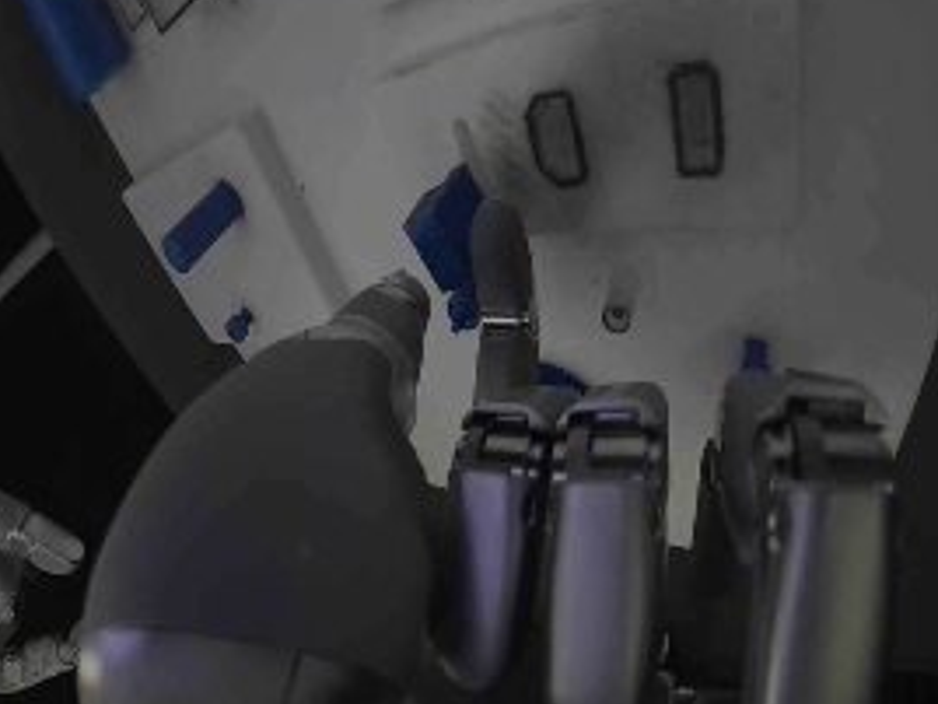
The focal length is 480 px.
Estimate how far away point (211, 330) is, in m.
0.30
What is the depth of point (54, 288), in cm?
109.1
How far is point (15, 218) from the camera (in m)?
1.05
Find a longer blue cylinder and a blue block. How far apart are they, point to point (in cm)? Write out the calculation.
Longer blue cylinder: pixel (222, 208), depth ≈ 19.4 cm
Blue block: pixel (64, 5), depth ≈ 16.1 cm
Offset in the image plane ≈ 10.8 cm
Depth offset = 19.4 - 16.1 = 3.3 cm
Distance = sqrt(offset in the image plane^2 + depth offset^2) = sqrt(10.8^2 + 3.3^2) = 11.3 cm
